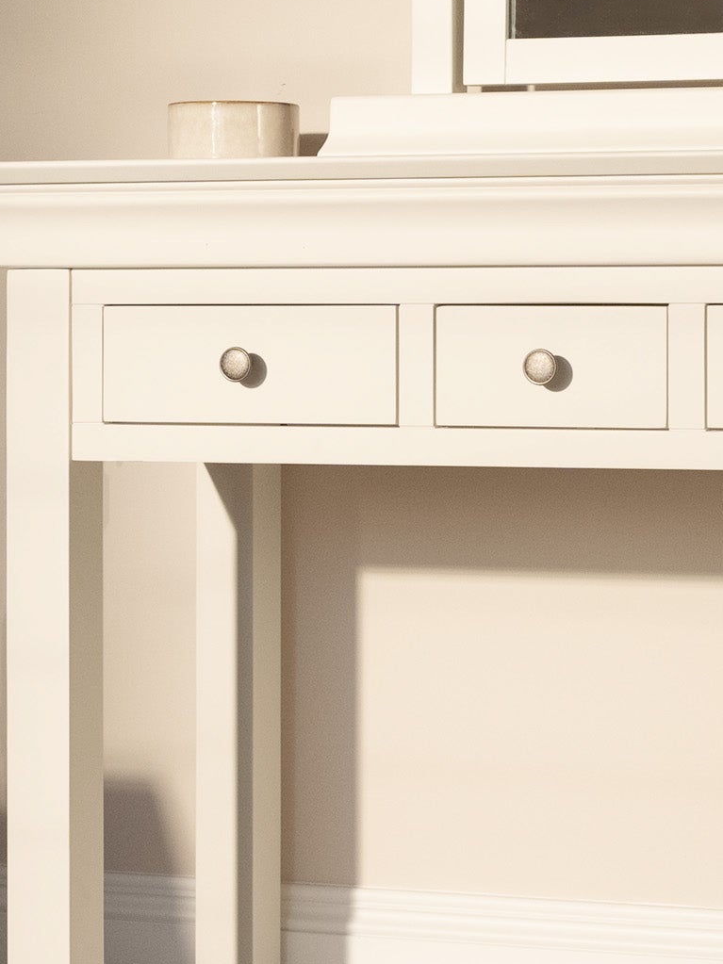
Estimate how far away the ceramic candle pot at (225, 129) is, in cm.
225.0
